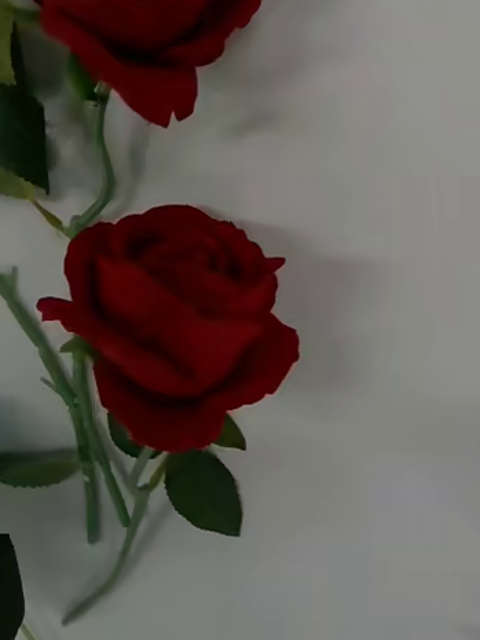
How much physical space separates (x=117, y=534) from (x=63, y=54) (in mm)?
253

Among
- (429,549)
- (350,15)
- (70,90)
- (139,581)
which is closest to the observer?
(350,15)

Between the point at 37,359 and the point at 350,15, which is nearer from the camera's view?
the point at 350,15

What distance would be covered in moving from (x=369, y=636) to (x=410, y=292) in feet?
0.644

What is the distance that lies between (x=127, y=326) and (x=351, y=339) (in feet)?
0.325

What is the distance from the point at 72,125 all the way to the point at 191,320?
11.3 cm

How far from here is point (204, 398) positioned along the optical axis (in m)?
0.188

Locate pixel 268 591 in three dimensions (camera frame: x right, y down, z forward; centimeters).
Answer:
(1.6, 14.6, 30.1)

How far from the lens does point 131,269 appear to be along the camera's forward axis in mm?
163

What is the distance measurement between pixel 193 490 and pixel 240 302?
140 mm

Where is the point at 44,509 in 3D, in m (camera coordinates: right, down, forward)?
(-0.116, 0.112, 0.329)

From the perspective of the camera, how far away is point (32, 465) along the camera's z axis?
1.021 ft

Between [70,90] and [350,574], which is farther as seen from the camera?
[350,574]

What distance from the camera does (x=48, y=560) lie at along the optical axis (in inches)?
13.70

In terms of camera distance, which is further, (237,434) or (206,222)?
(237,434)

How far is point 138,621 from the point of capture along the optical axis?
347 millimetres

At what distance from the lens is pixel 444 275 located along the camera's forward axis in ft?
0.665

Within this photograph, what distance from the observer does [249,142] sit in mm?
203

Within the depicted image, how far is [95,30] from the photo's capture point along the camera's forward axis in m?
0.149

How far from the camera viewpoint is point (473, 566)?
25.5cm

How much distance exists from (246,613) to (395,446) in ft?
0.480

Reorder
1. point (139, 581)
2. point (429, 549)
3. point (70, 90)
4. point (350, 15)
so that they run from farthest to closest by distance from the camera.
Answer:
point (139, 581), point (429, 549), point (70, 90), point (350, 15)

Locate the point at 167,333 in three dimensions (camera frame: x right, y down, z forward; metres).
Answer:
(-0.022, 0.004, 0.167)
